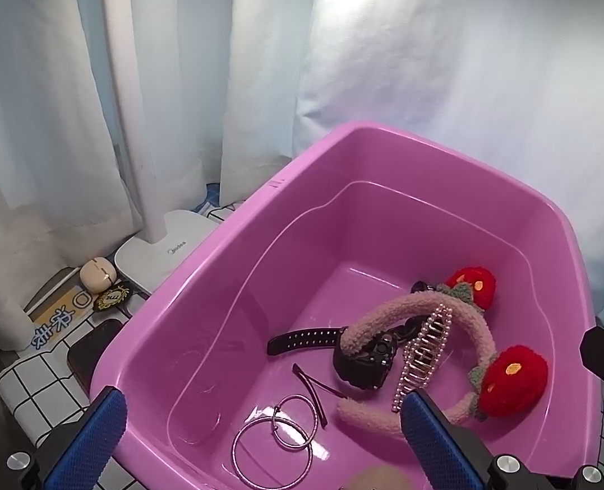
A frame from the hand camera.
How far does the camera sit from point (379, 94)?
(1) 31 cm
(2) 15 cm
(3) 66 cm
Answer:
1
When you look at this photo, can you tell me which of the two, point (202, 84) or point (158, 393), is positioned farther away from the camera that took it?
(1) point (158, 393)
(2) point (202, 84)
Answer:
2
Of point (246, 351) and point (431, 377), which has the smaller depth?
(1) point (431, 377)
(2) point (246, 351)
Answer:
2
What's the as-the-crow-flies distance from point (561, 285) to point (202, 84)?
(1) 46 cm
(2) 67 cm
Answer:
1
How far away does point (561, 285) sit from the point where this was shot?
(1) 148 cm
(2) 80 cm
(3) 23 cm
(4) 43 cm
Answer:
3
